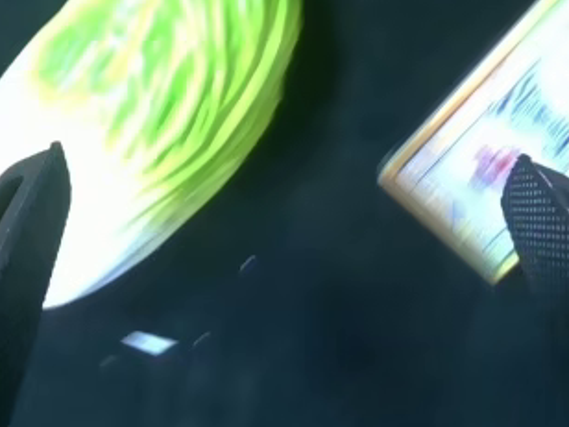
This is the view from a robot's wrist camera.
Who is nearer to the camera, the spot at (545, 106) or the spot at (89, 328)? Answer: The spot at (545, 106)
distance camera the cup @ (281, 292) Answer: Not in this picture
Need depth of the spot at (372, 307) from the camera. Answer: ~26.3 cm
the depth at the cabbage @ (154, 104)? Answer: ~19.0 cm
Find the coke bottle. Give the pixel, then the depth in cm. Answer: Coke bottle not visible
